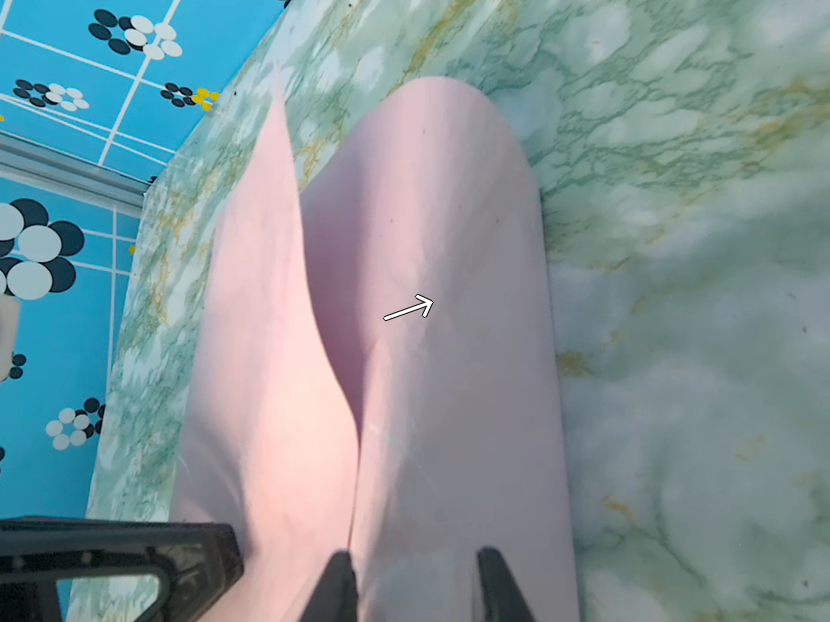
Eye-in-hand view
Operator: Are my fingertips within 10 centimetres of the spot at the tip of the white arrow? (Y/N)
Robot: Y.
